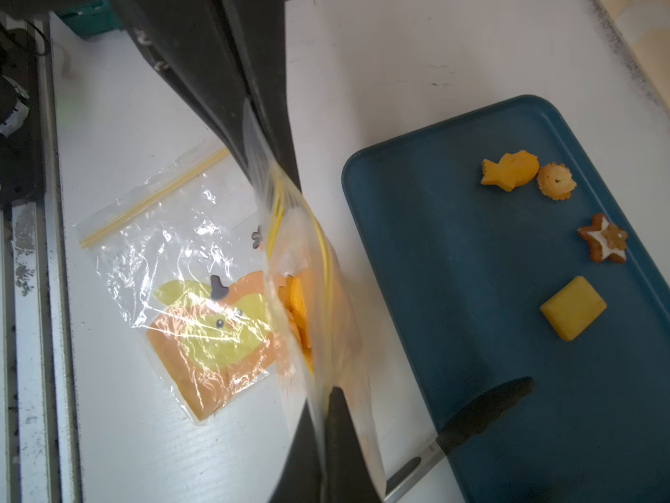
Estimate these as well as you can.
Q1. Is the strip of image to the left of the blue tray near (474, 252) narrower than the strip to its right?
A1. no

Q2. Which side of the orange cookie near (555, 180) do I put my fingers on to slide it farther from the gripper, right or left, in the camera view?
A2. left

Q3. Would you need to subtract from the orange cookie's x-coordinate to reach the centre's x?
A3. yes

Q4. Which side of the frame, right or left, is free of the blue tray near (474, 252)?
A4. left

